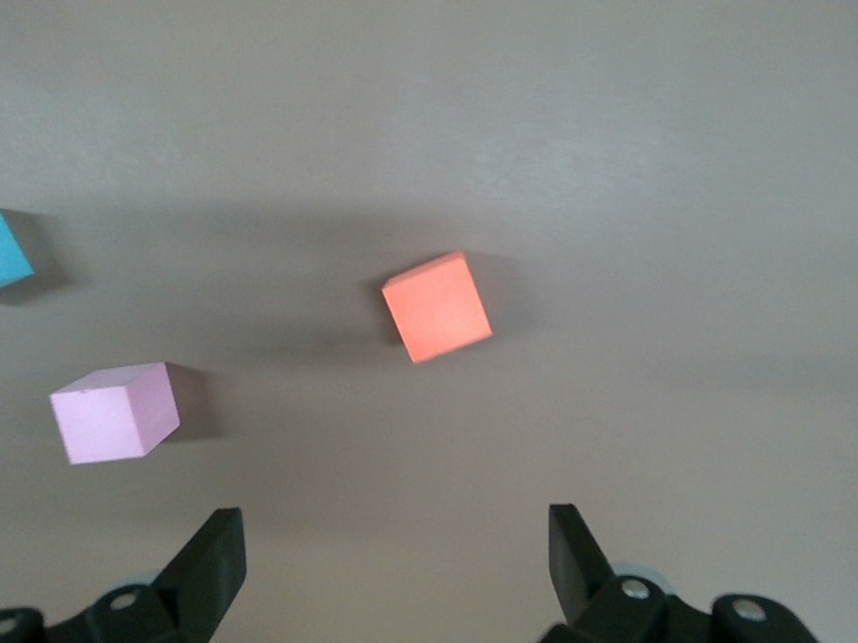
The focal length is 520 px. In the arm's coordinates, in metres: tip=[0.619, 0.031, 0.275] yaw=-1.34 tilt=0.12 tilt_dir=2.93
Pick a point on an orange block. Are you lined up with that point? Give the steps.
Orange block: at (433, 300)
Going straight down, the gripper lands at: (429, 337)
Error right in the picture: about 0.003 m
Error up in the picture: about 0.027 m
Picture right, in the arm's axes = (cos(yaw), sin(yaw)) = (cos(-1.34), sin(-1.34)) = (0.229, -0.973)
Picture up, in the arm's axes = (-sin(yaw), cos(yaw)) = (0.973, 0.229)
Move = error right * picture right + error up * picture up = 0.003 * (0.229, -0.973) + 0.027 * (0.973, 0.229) = (0.027, 0.003) m
Target = tip + move = (0.619, 0.031) + (0.027, 0.003) = (0.646, 0.034) m
Length of the move = sqrt(0.027^2 + 0.003^2) = 0.027 m
Lined up (within 0.02 m)? 0.027 >= 0.02, so no
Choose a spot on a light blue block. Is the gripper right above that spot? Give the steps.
Light blue block: at (16, 267)
Going straight down, the gripper lands at: (429, 337)
Error right in the picture: about -0.335 m
Error up in the picture: about 0.050 m
Picture right, in the arm's axes = (cos(yaw), sin(yaw)) = (cos(-1.34), sin(-1.34)) = (0.229, -0.973)
Picture up, in the arm's axes = (-sin(yaw), cos(yaw)) = (0.973, 0.229)
Move = error right * picture right + error up * picture up = -0.335 * (0.229, -0.973) + 0.050 * (0.973, 0.229) = (-0.028, 0.337) m
Target = tip + move = (0.619, 0.031) + (-0.028, 0.337) = (0.591, 0.368) m
Length of the move = sqrt((-0.028)^2 + 0.337^2) = 0.338 m
Lined up (within 0.02 m)? 0.338 >= 0.02, so no
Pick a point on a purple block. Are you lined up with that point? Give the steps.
Purple block: at (114, 414)
Going straight down, the gripper lands at: (429, 337)
Error right in the picture: about -0.243 m
Error up in the picture: about -0.059 m
Picture right, in the arm's axes = (cos(yaw), sin(yaw)) = (cos(-1.34), sin(-1.34)) = (0.229, -0.973)
Picture up, in the arm's axes = (-sin(yaw), cos(yaw)) = (0.973, 0.229)
Move = error right * picture right + error up * picture up = -0.243 * (0.229, -0.973) + (-0.059) * (0.973, 0.229) = (-0.113, 0.223) m
Target = tip + move = (0.619, 0.031) + (-0.113, 0.223) = (0.506, 0.254) m
Length of the move = sqrt((-0.113)^2 + 0.223^2) = 0.250 m
Lined up (within 0.02 m)? 0.250 >= 0.02, so no
